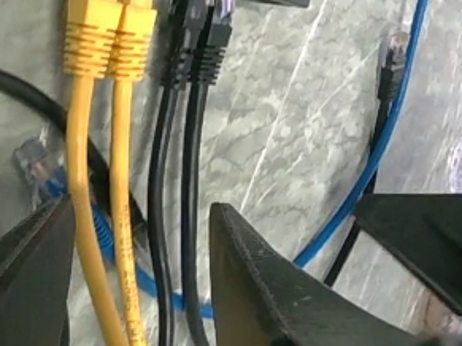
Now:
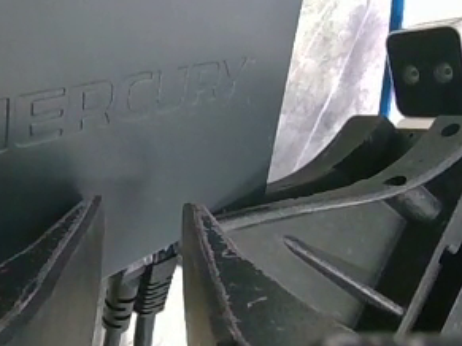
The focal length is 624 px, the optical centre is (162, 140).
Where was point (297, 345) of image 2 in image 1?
on the gripper
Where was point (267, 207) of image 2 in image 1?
moved
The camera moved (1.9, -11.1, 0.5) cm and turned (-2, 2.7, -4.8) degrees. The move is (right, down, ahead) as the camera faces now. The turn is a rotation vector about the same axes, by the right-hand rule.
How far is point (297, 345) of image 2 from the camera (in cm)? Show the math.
In image 1: it moves with the camera, so can't triangulate
Depth by eye ≈ 6.9 cm
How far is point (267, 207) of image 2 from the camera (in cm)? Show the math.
In image 1: it moved, so can't triangulate
Depth by eye ≈ 20.5 cm
